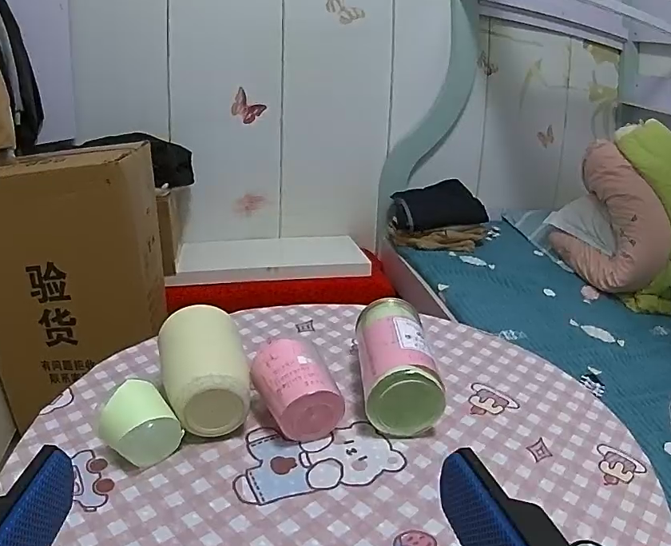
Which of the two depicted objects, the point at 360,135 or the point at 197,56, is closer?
the point at 197,56

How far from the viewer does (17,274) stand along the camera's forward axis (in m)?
0.983

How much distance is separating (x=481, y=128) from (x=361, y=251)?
71.0 centimetres

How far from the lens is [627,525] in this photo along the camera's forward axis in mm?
298

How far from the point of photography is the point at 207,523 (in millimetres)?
300

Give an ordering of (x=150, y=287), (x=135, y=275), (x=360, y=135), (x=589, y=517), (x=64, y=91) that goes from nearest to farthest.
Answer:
(x=589, y=517), (x=135, y=275), (x=150, y=287), (x=64, y=91), (x=360, y=135)

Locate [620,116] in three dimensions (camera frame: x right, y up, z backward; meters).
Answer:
(1.335, 0.734, -1.912)

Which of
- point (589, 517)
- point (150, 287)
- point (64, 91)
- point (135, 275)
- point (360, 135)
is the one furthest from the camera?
point (360, 135)

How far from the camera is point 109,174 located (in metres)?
0.946

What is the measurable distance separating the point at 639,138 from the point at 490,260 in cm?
70.9

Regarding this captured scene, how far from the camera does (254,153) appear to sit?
171.4 cm

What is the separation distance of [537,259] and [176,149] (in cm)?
129.2

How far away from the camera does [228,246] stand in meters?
1.745

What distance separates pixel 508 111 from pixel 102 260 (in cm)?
160.4

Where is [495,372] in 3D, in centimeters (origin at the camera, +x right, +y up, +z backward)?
(17.4, -10.3, -50.0)

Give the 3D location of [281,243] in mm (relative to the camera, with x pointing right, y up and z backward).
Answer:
(-195, 108, -1783)

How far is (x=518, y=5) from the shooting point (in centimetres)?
163.6

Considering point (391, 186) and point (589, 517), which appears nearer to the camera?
point (589, 517)

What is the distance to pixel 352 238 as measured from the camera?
1.927 metres

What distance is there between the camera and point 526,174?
1953 mm

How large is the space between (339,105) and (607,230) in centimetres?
102.9

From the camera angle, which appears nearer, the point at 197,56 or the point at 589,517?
the point at 589,517

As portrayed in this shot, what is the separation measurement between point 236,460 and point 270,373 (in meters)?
0.076
